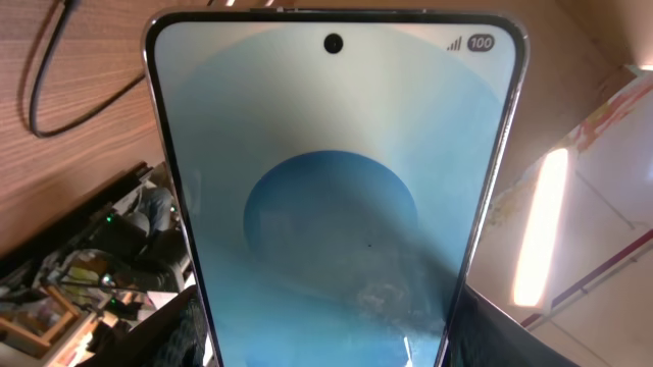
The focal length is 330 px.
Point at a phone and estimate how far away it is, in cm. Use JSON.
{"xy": [334, 111], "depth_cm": 6.6}
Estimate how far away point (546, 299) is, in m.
2.430
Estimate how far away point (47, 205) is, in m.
0.348
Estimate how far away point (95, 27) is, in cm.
23.1
